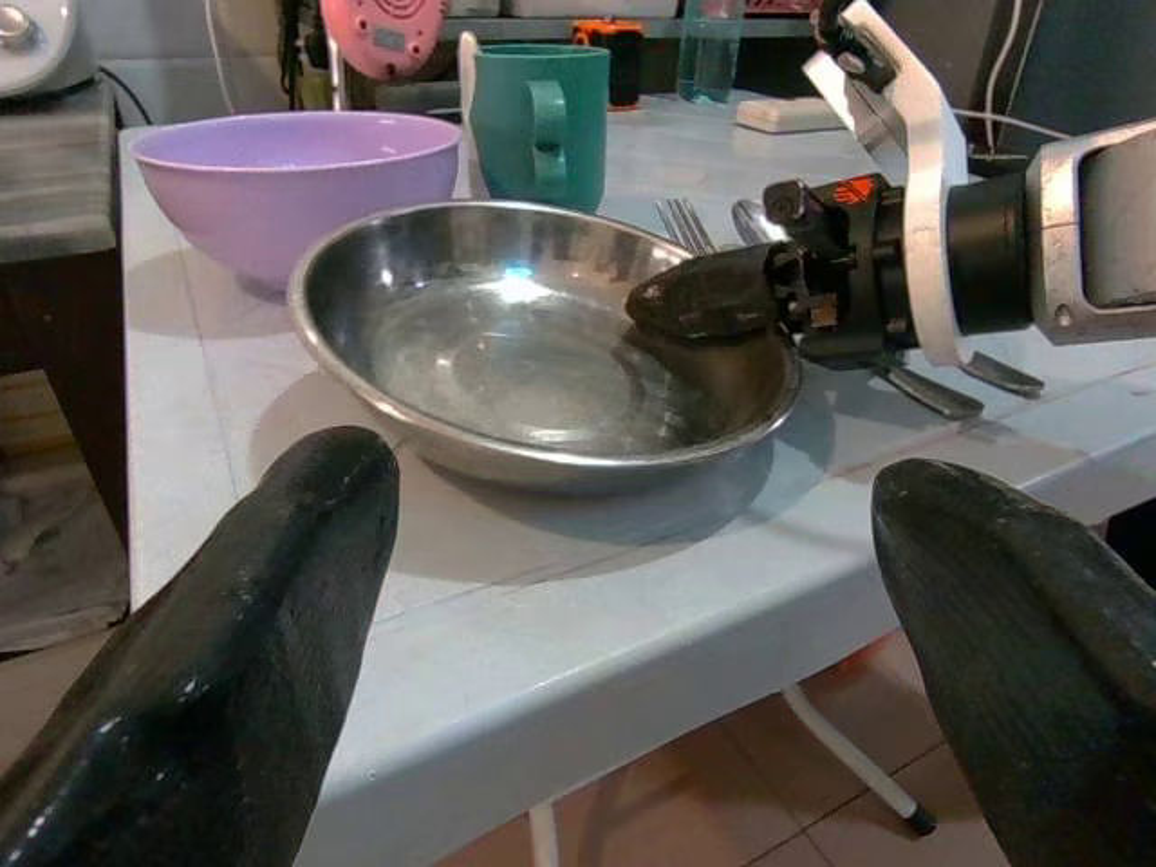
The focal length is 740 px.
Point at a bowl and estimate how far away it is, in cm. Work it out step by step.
Location: (255, 185)
Opposite edges: (159, 206), (451, 188)
Size in the image = sqrt((451 - 159)**2 + (206 - 188)**2) = 293 px
Real size ~ 12.1 cm
Distance from the camera = focal length * real size / size in the image = 740 * 12.1 / 293 = 30.6 cm
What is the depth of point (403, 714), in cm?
14.6
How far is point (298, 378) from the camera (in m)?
0.270
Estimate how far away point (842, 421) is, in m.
0.246
